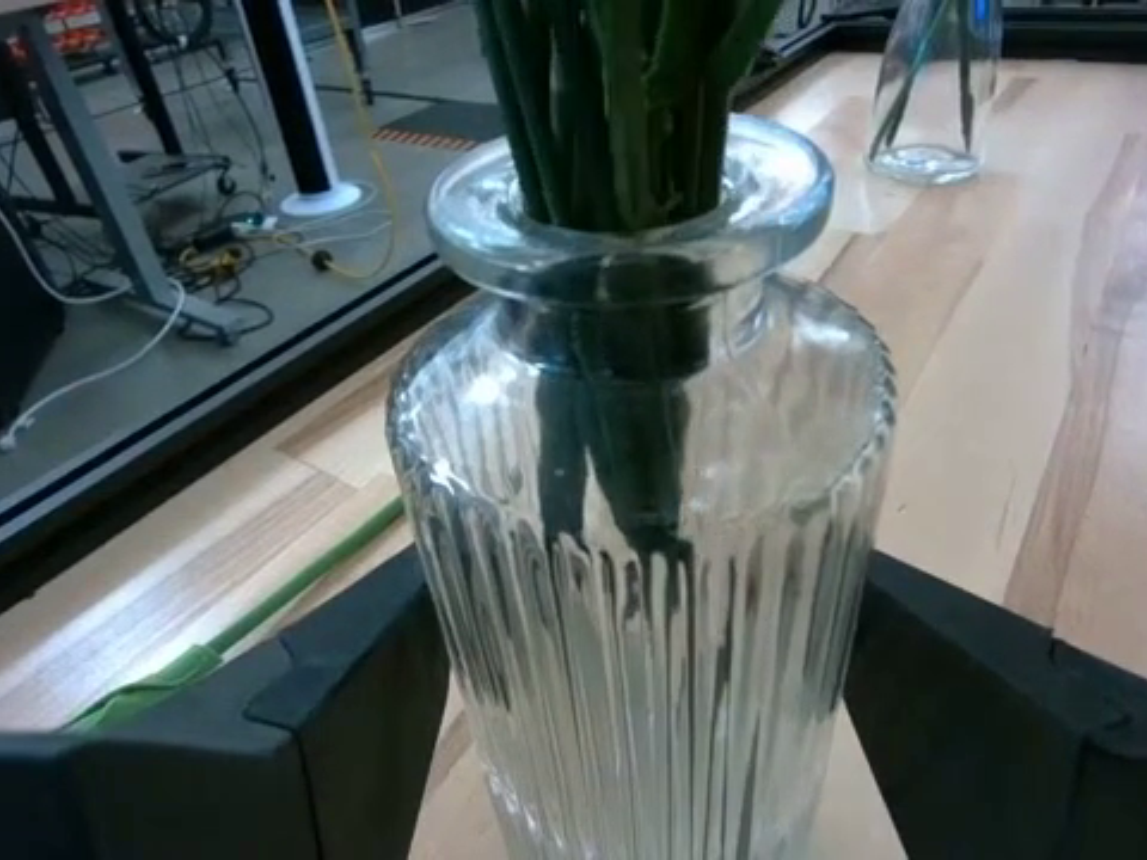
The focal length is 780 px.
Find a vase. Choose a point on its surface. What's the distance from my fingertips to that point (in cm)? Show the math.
Where the fingertips would meet: at (642, 571), depth ≈ 11.0 cm
Vase: at (937, 68), depth ≈ 38.0 cm
Forward = object depth - fingertip depth = 38.0 - 11.0 = 27.0 cm
Right of the fingertips ≈ 17.2 cm
Down from the fingertips ≈ -20.1 cm
Distance = √(forward² + right² + down²) = √(27.0² + 17.2² + (-20.1)²) = 37.8 cm
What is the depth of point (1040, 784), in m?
0.06
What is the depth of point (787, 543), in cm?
6.2
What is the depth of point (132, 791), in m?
0.04
